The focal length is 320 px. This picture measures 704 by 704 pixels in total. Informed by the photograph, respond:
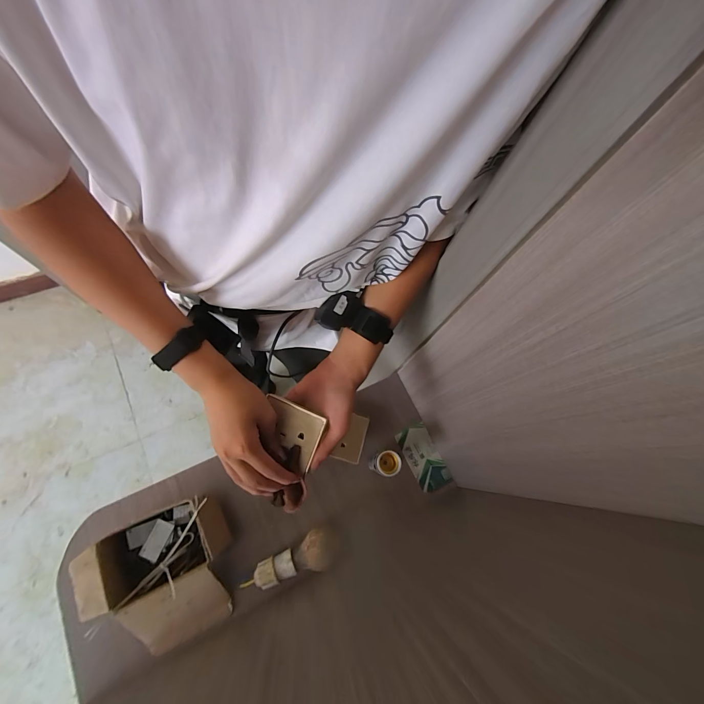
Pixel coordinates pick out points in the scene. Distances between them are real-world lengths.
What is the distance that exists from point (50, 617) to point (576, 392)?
5.753ft

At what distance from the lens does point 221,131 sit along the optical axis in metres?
0.220

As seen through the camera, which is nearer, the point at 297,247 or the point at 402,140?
the point at 402,140

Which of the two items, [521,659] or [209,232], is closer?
[521,659]

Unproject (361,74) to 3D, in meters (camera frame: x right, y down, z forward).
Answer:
(0.006, -0.160, 0.186)

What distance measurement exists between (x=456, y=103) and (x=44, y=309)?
1.928m

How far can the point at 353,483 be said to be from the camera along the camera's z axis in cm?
57.7

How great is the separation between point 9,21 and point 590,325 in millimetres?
398

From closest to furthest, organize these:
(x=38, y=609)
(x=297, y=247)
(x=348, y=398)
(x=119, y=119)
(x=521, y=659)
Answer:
1. (x=521, y=659)
2. (x=119, y=119)
3. (x=297, y=247)
4. (x=348, y=398)
5. (x=38, y=609)

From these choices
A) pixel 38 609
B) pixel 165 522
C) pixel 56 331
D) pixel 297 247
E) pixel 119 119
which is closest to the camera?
pixel 119 119

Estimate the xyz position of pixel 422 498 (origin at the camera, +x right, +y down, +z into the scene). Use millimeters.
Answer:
(126, 263, 580)

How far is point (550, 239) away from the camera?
0.813ft

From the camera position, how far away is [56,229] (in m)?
0.302

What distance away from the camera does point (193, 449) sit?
132.9 centimetres

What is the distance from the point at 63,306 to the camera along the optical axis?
4.814 feet

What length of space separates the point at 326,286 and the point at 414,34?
227 mm

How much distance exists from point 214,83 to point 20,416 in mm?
1727

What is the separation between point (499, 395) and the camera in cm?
37.7

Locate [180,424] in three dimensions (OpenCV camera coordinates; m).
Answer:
(-0.725, 0.309, 1.368)

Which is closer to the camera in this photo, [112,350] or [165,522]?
[165,522]

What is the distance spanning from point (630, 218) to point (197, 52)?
0.885 feet

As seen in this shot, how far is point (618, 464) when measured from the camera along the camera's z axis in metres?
0.276

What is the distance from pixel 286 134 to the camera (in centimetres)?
22.1
